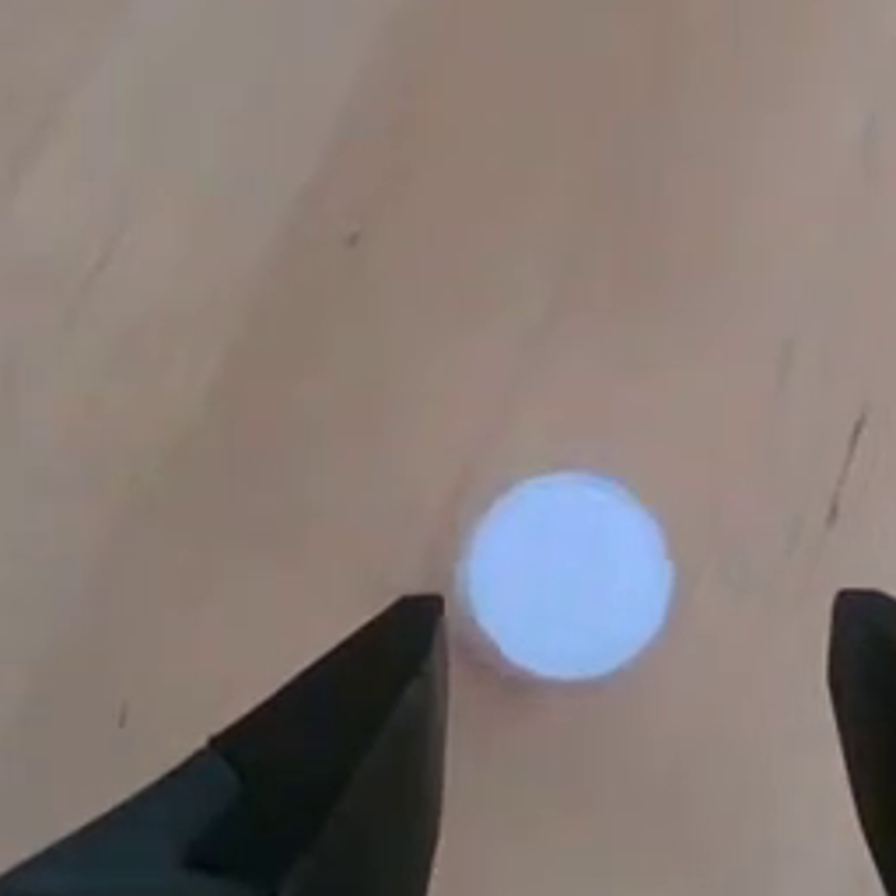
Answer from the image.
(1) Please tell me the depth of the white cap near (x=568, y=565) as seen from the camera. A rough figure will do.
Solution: 6 inches
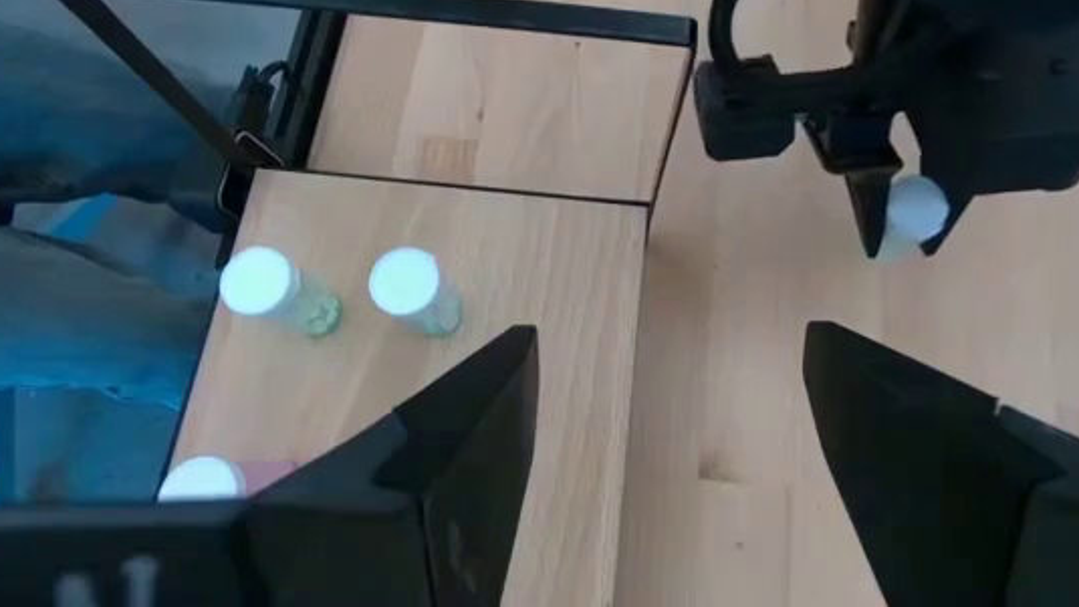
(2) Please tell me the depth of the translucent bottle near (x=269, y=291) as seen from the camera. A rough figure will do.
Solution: 10 inches
